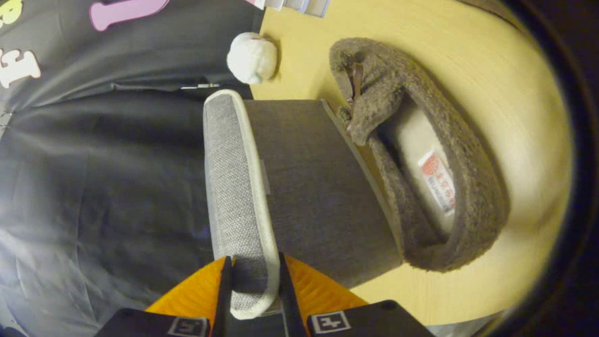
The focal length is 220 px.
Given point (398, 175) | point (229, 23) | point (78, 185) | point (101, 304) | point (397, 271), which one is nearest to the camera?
point (398, 175)

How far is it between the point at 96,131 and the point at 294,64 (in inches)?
29.27

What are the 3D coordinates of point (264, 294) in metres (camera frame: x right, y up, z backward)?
(-0.017, -0.084, -0.108)

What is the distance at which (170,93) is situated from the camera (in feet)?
2.441

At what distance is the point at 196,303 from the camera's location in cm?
7.4

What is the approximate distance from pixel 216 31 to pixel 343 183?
0.804 meters

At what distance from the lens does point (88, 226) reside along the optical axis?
1.365 ft

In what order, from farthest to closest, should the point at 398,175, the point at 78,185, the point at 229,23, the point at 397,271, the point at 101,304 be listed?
1. the point at 229,23
2. the point at 78,185
3. the point at 101,304
4. the point at 397,271
5. the point at 398,175

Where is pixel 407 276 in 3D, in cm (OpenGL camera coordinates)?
(15.1, -15.6, -23.3)

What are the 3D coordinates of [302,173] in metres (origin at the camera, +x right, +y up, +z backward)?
(0.003, -0.006, -0.206)

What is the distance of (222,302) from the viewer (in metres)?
0.078

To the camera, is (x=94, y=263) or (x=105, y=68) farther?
(x=105, y=68)

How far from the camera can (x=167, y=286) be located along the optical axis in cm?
44.9

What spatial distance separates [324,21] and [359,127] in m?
0.330

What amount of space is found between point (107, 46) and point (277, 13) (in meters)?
0.636

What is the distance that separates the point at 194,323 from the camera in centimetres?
5.4

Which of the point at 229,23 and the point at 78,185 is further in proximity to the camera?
the point at 229,23

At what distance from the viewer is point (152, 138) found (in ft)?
2.121

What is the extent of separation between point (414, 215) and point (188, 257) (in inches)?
23.64

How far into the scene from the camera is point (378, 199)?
0.216 m

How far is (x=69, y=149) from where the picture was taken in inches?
18.48

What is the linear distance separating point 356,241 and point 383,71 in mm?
158

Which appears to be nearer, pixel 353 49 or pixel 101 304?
pixel 353 49
